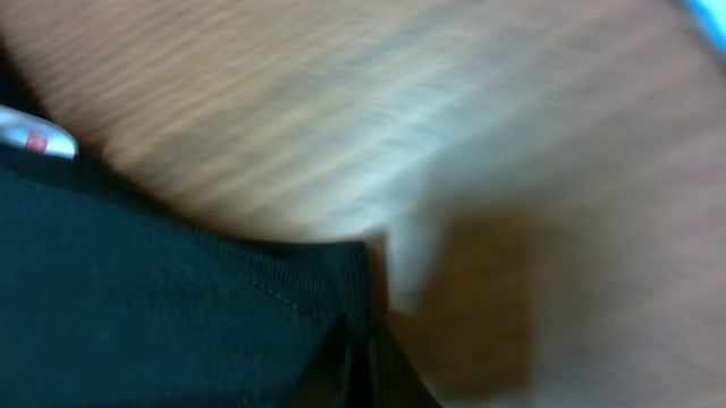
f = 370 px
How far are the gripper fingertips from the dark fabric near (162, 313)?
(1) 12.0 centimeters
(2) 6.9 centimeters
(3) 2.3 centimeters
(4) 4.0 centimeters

2

